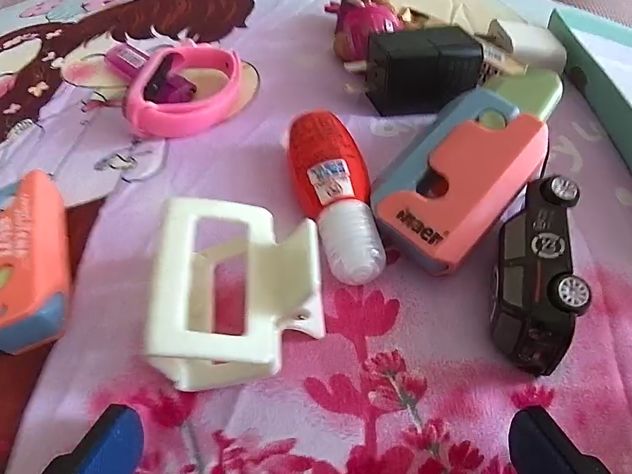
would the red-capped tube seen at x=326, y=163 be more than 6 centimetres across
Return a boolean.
false
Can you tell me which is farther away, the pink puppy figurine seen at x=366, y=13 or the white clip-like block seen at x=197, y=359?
the pink puppy figurine
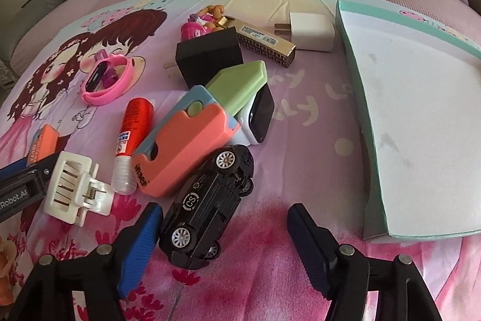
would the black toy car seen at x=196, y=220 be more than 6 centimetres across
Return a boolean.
false
